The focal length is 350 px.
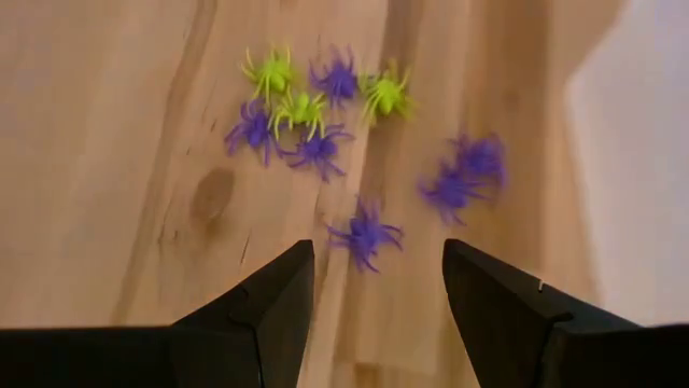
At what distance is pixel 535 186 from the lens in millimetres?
164

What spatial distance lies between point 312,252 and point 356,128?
0.083 metres

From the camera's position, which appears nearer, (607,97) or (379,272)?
(379,272)

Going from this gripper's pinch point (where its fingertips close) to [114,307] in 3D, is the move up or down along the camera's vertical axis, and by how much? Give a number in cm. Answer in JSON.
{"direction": "down", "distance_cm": 2.9}

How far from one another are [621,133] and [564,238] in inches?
2.51

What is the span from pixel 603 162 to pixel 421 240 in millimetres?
99

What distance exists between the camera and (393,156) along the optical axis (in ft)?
0.540

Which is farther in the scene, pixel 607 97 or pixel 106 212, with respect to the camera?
pixel 607 97

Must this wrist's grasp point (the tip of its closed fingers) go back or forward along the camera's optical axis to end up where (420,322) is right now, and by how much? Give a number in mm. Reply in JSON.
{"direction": "forward", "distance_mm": 40}

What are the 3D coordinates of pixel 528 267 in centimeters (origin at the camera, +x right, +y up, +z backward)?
(7.9, -3.3, -15.6)

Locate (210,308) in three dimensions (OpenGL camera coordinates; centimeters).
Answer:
(-2.6, -2.1, -6.3)

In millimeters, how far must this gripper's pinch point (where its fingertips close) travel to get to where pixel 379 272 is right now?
46

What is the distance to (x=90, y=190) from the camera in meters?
0.155

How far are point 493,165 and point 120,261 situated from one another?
6.83 inches

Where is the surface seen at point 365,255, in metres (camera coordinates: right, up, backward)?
(0.006, -0.027, -0.154)

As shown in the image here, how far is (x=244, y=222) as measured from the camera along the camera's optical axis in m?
0.155

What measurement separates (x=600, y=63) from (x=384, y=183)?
0.132m

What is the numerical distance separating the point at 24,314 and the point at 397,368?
156 millimetres

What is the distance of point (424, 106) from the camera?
0.171m

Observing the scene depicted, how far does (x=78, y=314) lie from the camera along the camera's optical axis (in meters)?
0.144

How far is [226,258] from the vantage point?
0.496 feet

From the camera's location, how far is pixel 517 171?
0.542ft

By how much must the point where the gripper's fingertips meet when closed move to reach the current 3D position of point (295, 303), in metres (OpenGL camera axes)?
(-0.023, -0.007, 0.030)

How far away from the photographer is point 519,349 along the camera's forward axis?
6.7 cm
